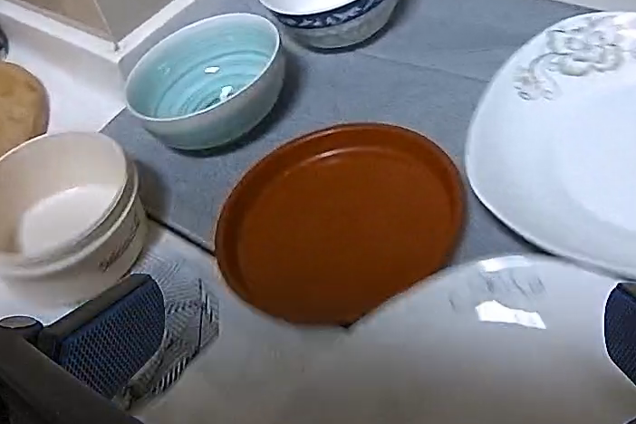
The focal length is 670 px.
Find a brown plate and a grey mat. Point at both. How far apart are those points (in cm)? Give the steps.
Brown plate: pixel (338, 223), depth ≈ 38.7 cm
Grey mat: pixel (437, 53), depth ≈ 49.1 cm
Difference in the image plane ≈ 12.7 cm
Depth difference = 49.1 − 38.7 = 10.4 cm
Straight-line distance = √(difference in the image plane² + depth difference²) = √(12.7² + 10.4²) = 16.4 cm
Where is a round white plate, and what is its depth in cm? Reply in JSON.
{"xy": [463, 351], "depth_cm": 29.3}
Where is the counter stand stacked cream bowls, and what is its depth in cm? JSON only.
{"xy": [58, 211], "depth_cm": 43.3}
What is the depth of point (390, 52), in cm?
50.4
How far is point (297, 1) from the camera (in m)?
0.528
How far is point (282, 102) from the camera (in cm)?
48.7
